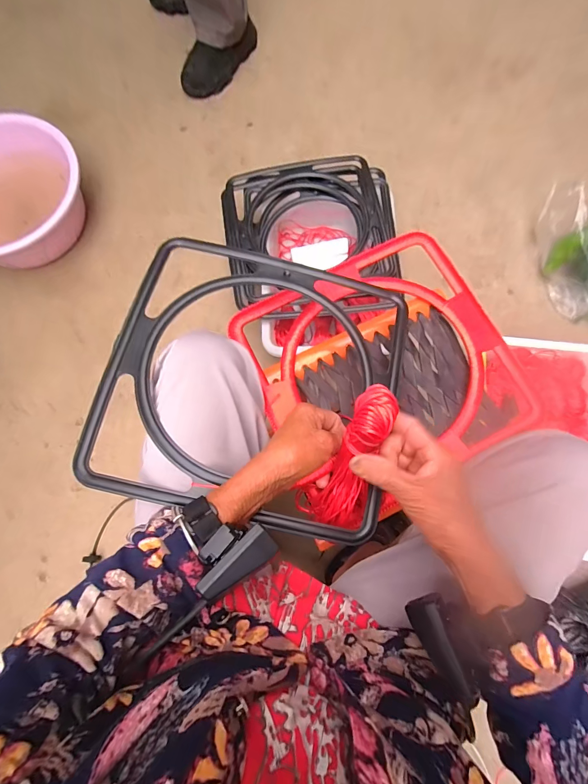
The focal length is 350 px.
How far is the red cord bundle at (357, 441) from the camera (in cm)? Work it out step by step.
Opposite edges: (372, 384), (324, 524)
True size ≈ 14.6 cm
Size in the image = √((372 − 324)² + (524 − 384)²) = 148 px
Distance = focal length × true size ÷ size in the image = 350 × 14.6 ÷ 148 = 34.5 cm
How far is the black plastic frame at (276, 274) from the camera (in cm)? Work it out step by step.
Opposite edges: (77, 439), (374, 504)
True size ≈ 35.8 cm
Size in the image = √((374 − 77)² + (504 − 439)²) = 304 px
Distance = focal length × true size ÷ size in the image = 350 × 35.8 ÷ 304 = 41.2 cm
